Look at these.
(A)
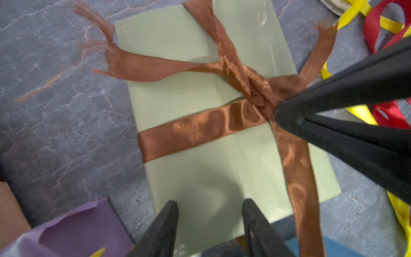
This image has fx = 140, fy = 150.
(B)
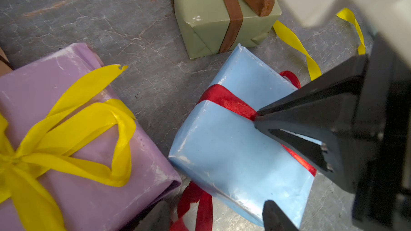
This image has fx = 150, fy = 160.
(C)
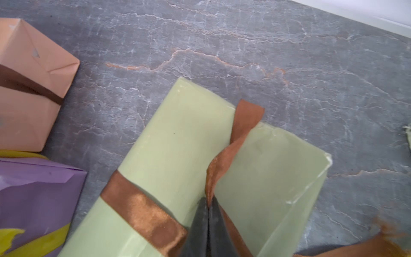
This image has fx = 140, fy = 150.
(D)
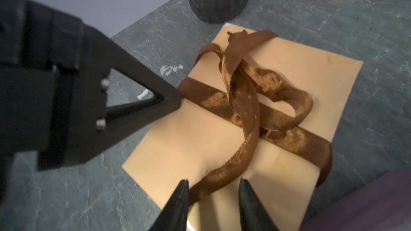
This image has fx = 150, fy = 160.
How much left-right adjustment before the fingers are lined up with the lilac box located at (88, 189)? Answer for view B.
8.4 centimeters left

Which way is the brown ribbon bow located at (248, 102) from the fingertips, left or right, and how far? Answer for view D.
2.6 centimeters right

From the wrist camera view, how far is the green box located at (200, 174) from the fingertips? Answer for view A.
About 2.1 centimeters

